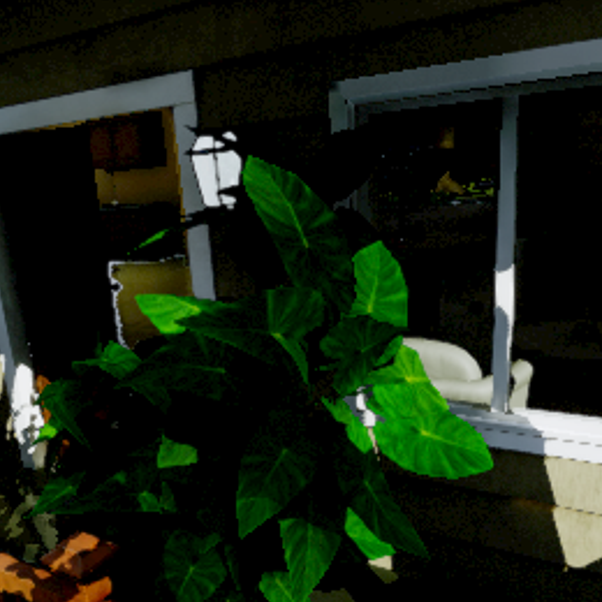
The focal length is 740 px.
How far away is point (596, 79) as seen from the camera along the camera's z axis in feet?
8.81

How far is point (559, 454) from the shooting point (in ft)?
9.74

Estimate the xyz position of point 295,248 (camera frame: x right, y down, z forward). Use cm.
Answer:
(-3, -10, 168)

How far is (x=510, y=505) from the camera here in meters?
3.12

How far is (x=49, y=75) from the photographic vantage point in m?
3.71

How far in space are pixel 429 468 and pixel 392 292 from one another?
0.45 meters

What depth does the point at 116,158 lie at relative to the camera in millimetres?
11975

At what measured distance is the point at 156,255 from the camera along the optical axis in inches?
466

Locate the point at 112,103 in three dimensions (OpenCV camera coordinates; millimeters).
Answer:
(-911, -918, 3546)

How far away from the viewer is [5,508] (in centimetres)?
408

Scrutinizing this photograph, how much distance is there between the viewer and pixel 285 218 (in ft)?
5.64

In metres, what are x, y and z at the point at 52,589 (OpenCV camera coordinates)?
(-0.65, 0.76, 1.78)

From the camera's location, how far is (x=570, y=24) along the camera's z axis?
266 cm
